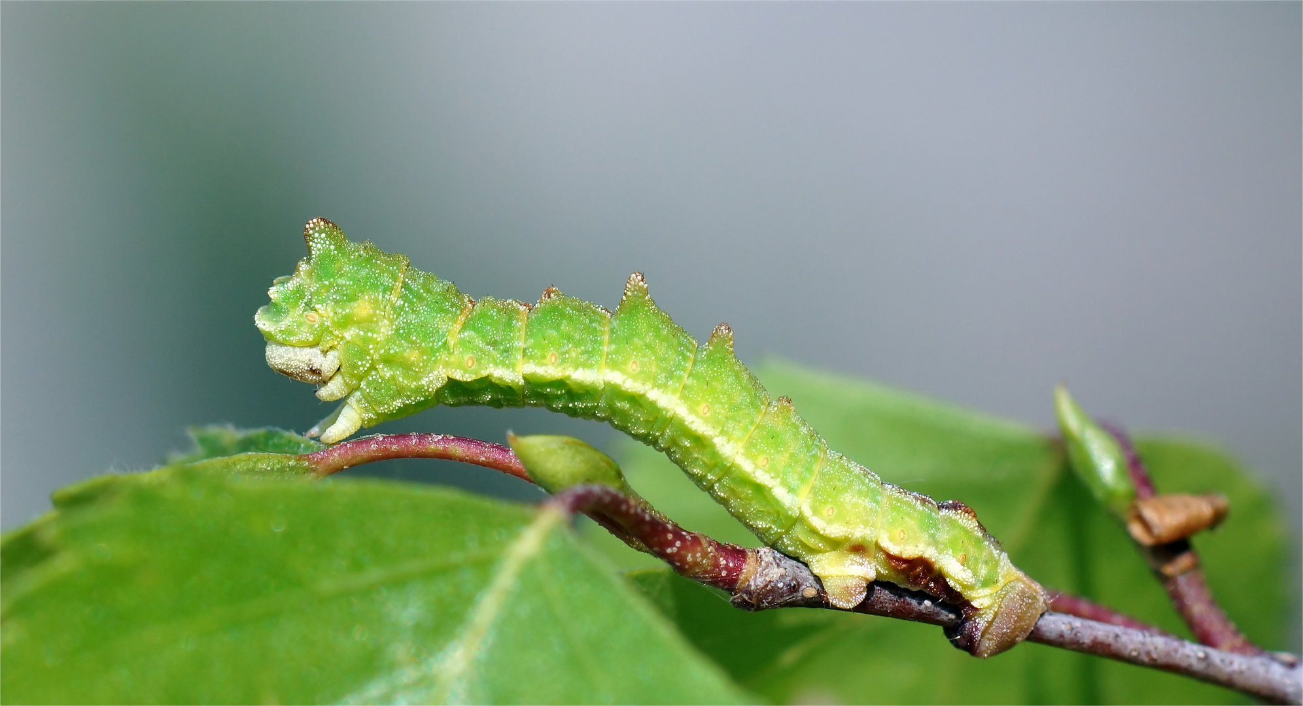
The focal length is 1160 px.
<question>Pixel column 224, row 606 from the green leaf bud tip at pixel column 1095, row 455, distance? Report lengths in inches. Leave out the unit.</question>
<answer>1</answer>
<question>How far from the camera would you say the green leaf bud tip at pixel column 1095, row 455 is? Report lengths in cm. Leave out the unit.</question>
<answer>4</answer>
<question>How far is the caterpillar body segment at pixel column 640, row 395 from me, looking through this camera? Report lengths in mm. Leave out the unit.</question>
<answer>33</answer>
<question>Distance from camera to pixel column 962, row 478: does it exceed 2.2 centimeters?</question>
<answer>Yes</answer>
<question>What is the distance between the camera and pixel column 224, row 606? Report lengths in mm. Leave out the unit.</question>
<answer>24</answer>
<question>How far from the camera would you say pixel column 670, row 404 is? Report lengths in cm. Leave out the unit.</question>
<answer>3</answer>
